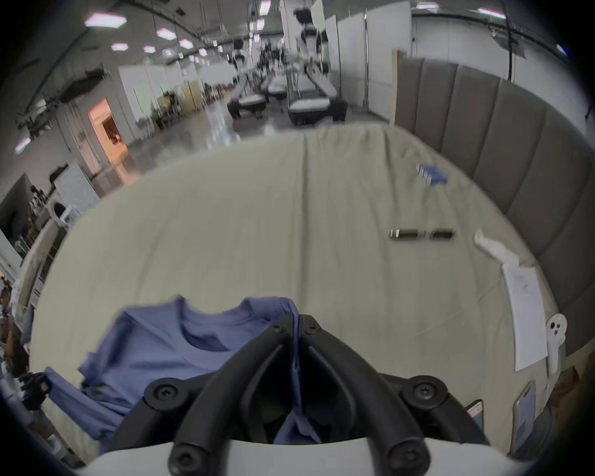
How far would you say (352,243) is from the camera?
28.7 centimetres

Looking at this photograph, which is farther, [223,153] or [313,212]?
[223,153]

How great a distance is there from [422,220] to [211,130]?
3632 millimetres

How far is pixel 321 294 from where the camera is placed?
240 millimetres

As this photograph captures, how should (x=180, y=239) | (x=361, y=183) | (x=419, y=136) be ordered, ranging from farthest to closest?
(x=419, y=136), (x=361, y=183), (x=180, y=239)

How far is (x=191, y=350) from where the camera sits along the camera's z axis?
168mm

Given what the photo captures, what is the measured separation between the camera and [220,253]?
0.984ft

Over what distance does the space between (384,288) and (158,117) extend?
7.586 meters

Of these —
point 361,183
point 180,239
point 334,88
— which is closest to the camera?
point 180,239

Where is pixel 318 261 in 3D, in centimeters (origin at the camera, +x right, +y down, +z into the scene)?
(3.1, 3.5, 27.4)

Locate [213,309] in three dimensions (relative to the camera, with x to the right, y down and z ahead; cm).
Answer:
(-12.0, 10.3, 23.5)

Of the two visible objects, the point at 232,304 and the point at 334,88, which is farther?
the point at 334,88

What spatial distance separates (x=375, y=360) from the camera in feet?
0.580

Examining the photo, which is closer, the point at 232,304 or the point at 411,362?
the point at 411,362

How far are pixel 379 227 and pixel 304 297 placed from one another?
0.180m

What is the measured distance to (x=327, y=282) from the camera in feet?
0.820

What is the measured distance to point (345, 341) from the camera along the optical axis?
0.197 metres

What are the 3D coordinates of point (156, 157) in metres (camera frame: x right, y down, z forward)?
(-2.609, -1.500, 2.529)

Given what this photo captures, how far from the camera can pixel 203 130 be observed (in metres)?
2.914

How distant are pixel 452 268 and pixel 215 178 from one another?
58.6 centimetres

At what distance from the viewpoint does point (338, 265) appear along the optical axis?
265 millimetres

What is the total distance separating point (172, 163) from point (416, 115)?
1.027 meters

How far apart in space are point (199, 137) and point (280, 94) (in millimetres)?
2282
